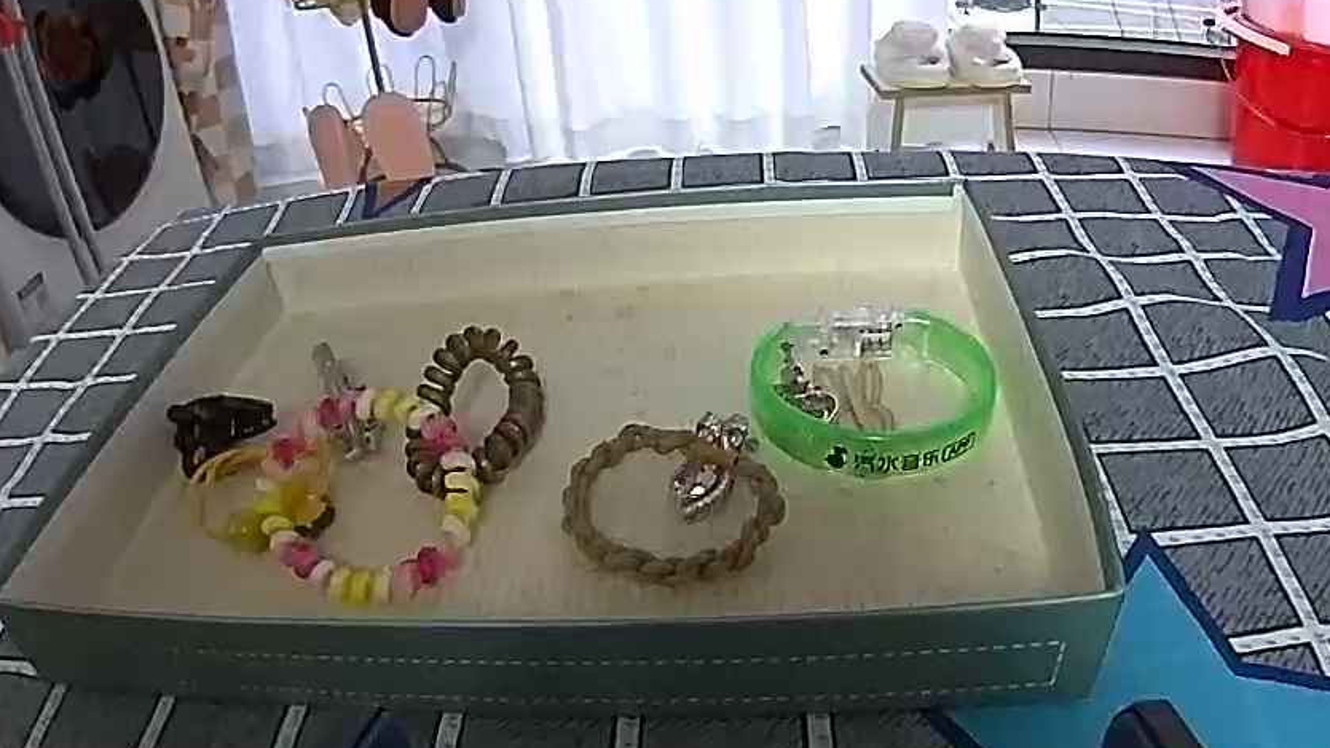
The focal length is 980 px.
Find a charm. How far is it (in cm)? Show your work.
Position in the image: (700, 484)
Endpoints: (686, 521), (735, 415)
Size in pixels = sqrt((735 - 686)^2 + (521 - 415)^2) = 117 px
Real size ≈ 3.4 cm
Distance from the camera = focal length * real size / size in pixels = 980 * 3.4 / 117 = 28.5 cm
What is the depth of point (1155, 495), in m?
0.265
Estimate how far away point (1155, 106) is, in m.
1.861
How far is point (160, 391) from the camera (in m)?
0.300
